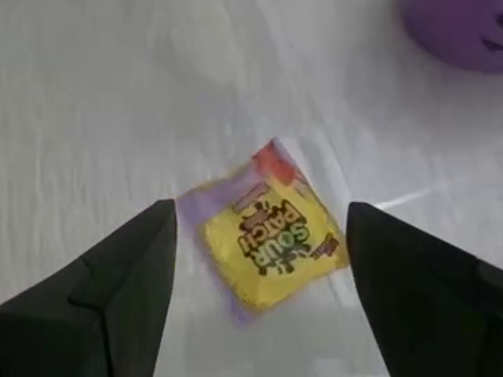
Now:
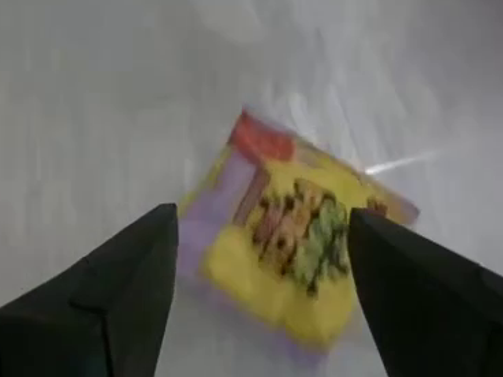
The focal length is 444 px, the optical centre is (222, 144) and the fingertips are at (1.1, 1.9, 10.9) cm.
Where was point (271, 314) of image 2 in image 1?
[256, 300]
